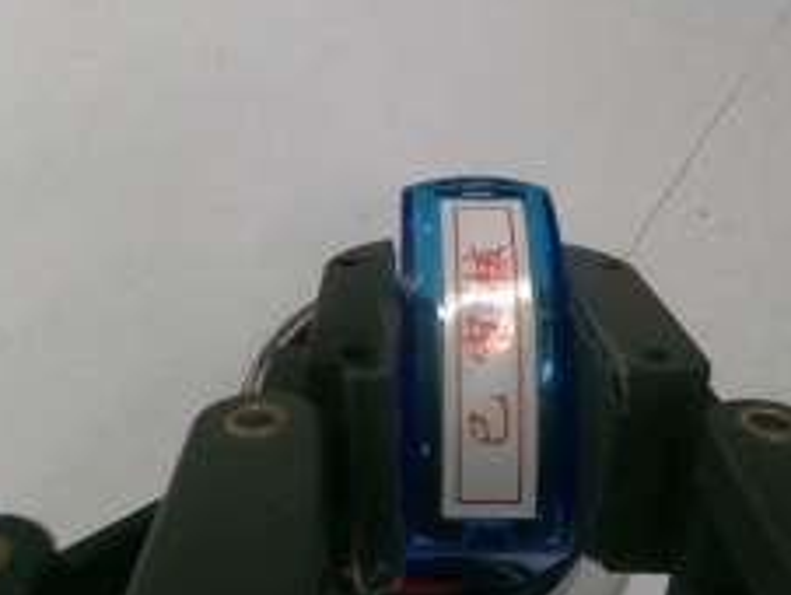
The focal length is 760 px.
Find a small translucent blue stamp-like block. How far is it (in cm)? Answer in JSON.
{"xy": [488, 337], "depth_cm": 10.0}
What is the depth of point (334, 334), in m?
0.090
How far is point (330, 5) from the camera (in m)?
0.187
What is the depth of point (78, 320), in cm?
15.4
